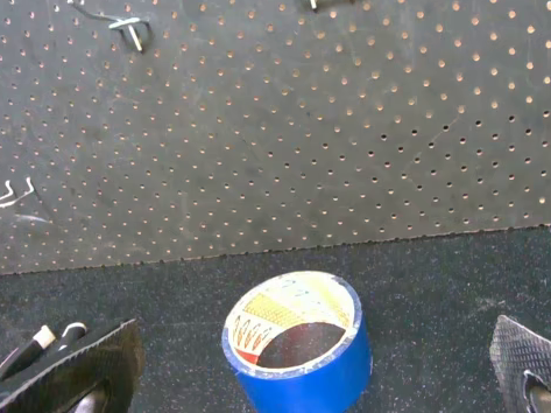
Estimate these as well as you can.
**Question:** Say whether the tape roll at column 295, row 342 is less than 34 cm from the pincer tips. Write 1 for yes and 0 for no.
**Answer:** 1

**Question:** Say whether the white-tipped plier handles at column 33, row 341 is less than 30 cm from the pincer tips. Write 1 for yes and 0 for no.
**Answer:** 0

